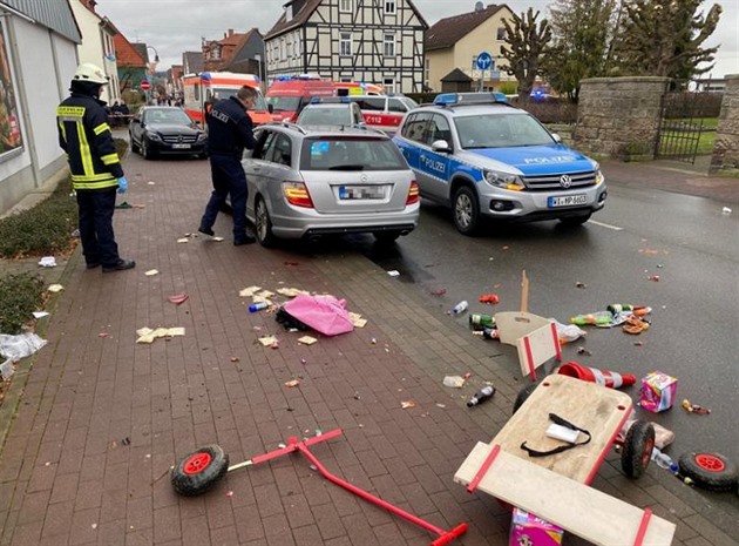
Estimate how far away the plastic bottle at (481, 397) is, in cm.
414.1
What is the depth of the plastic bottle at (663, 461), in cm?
360.9
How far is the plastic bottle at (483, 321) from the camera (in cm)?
563.7
